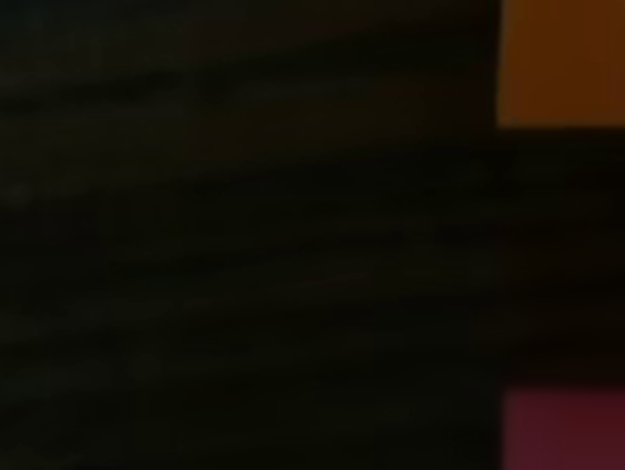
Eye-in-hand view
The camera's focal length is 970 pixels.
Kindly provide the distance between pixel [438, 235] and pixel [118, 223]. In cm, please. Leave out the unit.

3.2

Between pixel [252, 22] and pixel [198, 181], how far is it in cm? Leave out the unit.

1.7

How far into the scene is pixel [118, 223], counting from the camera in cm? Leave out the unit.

10.4

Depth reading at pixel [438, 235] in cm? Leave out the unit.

9.8

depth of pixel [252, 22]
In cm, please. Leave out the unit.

9.5

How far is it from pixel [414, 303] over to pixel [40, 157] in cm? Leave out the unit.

3.9

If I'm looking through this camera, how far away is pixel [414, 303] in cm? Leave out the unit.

10.1

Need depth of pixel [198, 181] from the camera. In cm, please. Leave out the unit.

10.1

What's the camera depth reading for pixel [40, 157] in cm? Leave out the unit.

10.3

